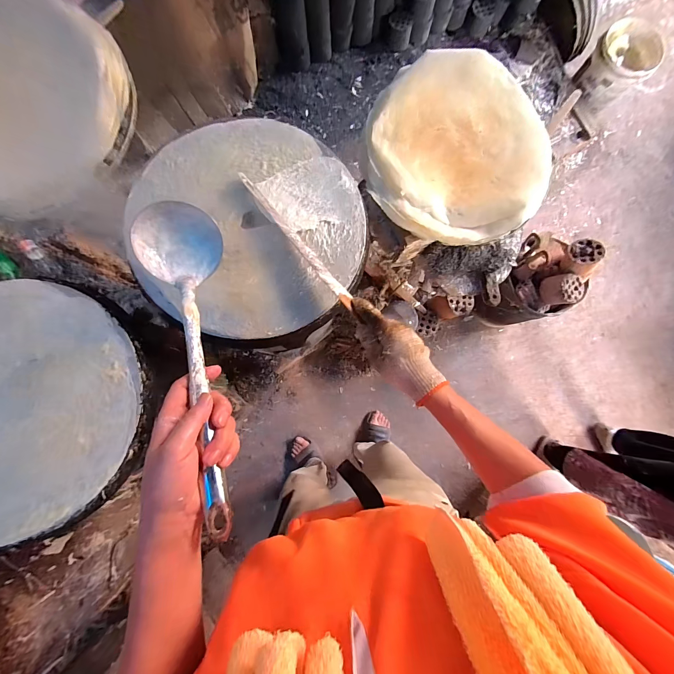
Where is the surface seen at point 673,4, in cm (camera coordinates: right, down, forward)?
(173.5, -171.3, 157.4)

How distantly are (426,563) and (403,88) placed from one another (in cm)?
73.8

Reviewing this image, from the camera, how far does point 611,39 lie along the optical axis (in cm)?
131.5

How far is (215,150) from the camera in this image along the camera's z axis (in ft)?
1.616

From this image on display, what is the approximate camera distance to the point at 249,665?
0.173m

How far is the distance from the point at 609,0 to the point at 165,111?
228.6 cm

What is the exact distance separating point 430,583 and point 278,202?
50.3 centimetres

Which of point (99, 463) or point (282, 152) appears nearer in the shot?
point (99, 463)

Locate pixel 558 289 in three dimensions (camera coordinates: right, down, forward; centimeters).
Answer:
(71.8, -15.5, 99.1)

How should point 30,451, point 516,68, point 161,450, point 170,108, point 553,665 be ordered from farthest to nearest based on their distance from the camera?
point 516,68 → point 170,108 → point 30,451 → point 161,450 → point 553,665

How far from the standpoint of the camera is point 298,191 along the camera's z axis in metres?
0.501

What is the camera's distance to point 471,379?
135.7cm

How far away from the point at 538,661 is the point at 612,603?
0.098 metres

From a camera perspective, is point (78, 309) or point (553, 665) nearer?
point (553, 665)

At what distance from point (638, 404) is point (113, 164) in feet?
6.648

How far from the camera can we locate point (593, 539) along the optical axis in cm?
25.8

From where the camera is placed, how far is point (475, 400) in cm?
135.1

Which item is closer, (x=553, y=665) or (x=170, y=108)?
(x=553, y=665)

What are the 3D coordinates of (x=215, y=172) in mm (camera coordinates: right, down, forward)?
(-193, -262, 485)

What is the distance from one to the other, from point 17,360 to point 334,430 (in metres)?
1.019

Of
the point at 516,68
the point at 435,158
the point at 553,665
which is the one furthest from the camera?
the point at 516,68

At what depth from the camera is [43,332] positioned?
0.457 m

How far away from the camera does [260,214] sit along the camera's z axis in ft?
1.561
